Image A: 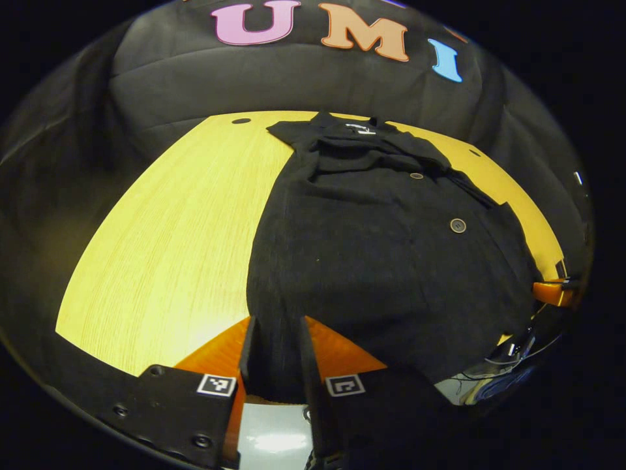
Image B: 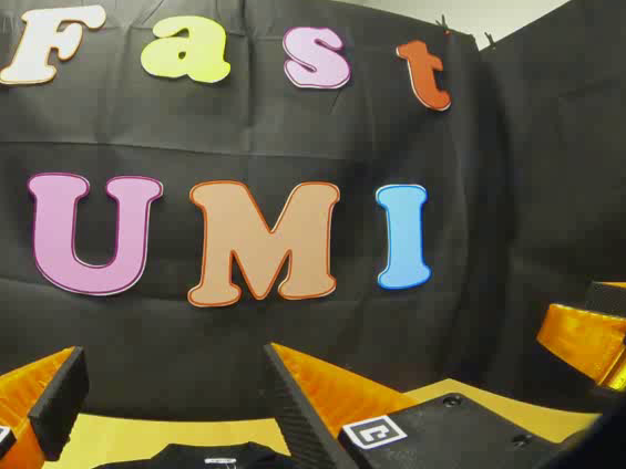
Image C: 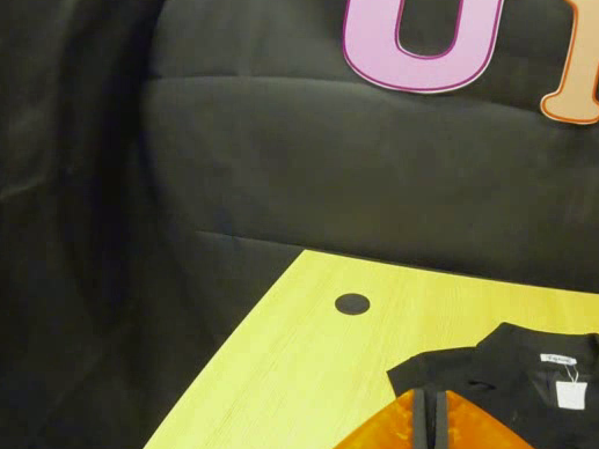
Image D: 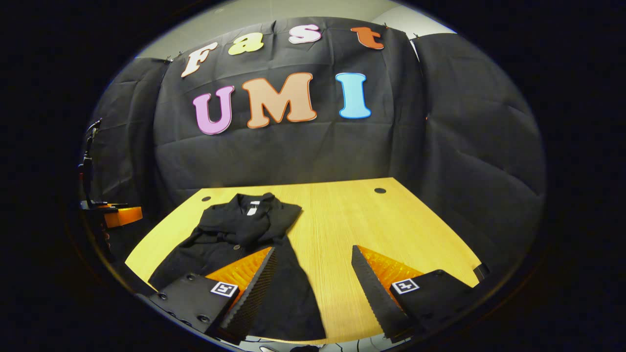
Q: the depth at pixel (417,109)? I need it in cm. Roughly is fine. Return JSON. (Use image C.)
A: {"result_cm": 53}
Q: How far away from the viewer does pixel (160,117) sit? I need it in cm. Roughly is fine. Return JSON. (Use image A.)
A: {"result_cm": 48}
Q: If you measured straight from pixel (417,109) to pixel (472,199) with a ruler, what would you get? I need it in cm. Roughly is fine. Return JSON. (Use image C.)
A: {"result_cm": 19}
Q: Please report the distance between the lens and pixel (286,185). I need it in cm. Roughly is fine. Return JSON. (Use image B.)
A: {"result_cm": 74}
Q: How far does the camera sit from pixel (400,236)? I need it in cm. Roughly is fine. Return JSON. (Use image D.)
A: {"result_cm": 37}
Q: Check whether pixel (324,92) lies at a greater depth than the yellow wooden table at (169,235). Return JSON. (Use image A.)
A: {"result": true}
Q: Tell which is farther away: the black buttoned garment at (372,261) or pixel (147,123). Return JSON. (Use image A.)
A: {"result": "pixel (147,123)"}
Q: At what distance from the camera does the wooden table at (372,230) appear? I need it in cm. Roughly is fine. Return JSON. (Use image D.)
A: {"result_cm": 42}
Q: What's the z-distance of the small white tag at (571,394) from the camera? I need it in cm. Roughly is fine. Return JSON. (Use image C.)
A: {"result_cm": 27}
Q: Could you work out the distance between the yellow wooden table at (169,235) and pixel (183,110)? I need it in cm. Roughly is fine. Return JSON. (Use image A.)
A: {"result_cm": 66}
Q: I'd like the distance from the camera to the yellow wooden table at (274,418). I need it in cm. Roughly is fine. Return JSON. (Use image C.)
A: {"result_cm": 33}
